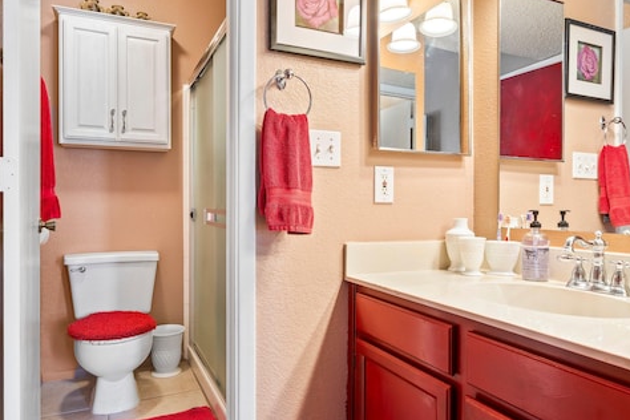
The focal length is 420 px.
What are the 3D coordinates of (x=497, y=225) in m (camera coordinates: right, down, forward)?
(0.71, 0.06, 1.68)

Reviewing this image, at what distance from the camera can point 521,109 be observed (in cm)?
161

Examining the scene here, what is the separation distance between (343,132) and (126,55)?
172 cm

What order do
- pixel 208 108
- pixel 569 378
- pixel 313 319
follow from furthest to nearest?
pixel 208 108 → pixel 313 319 → pixel 569 378

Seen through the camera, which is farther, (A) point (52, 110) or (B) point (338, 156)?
(A) point (52, 110)

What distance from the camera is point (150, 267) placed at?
104 inches

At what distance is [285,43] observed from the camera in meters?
1.41

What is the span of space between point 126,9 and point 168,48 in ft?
1.27

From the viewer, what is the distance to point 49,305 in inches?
97.7

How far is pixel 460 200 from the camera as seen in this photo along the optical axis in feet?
5.79

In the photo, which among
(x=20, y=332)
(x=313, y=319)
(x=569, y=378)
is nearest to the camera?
(x=569, y=378)

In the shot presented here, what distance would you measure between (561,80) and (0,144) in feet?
6.07

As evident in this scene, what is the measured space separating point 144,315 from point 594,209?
2.17m

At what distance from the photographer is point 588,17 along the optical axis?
1362 millimetres

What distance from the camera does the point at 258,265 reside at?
1.42 m

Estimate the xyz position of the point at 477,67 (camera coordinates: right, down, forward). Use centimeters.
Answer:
(67, -59, 174)

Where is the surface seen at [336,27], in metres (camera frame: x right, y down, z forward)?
(0.08, -0.65, 1.48)

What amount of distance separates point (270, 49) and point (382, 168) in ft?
1.92

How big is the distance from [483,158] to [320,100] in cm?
74

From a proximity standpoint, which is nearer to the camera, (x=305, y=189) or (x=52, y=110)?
(x=305, y=189)

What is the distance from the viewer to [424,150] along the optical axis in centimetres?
166

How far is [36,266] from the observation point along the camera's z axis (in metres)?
1.63
